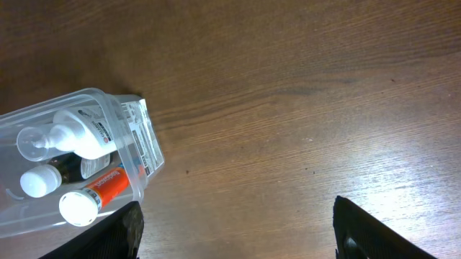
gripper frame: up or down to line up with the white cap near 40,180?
down
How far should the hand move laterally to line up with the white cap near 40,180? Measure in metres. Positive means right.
-0.19
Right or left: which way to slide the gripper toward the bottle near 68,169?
left
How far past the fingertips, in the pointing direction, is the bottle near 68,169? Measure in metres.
0.15
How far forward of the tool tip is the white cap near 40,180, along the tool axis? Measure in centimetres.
12
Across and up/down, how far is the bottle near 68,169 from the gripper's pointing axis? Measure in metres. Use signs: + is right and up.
-0.18, -0.08
